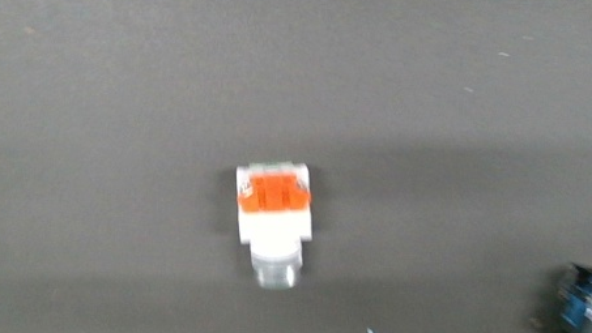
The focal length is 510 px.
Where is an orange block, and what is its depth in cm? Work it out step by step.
Location: (276, 193)
Edges: (243, 194), (307, 191)
Size in the image = sqrt((307 - 243)**2 + (194 - 191)**2) = 64 px
Real size ~ 3.2 cm
Distance = focal length * real size / size in the image = 510 * 3.2 / 64 = 25.5 cm
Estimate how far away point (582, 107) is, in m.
0.272
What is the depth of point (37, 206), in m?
0.276
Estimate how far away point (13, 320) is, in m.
0.295
